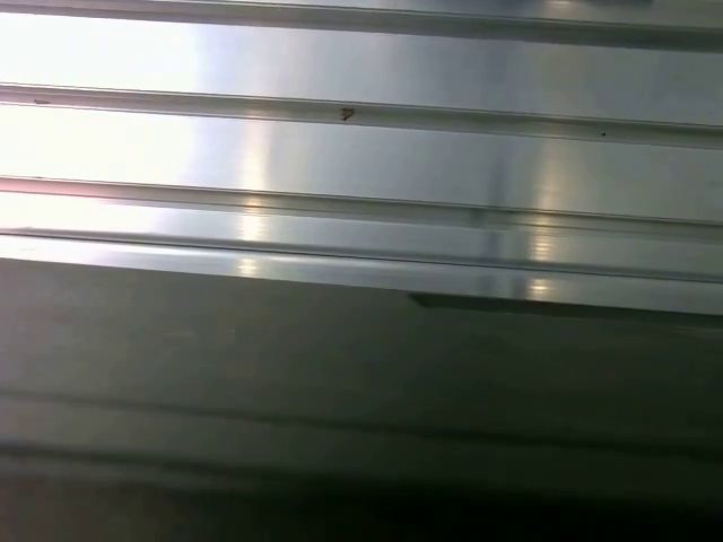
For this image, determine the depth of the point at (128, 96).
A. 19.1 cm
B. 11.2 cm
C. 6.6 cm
A. 19.1 cm

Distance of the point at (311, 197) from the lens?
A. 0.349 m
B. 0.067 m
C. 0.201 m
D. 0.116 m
C. 0.201 m

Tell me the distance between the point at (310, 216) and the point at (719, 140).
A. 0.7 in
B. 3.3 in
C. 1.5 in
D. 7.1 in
D. 7.1 in

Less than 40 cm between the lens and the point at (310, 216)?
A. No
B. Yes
B. Yes

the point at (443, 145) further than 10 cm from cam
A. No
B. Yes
B. Yes

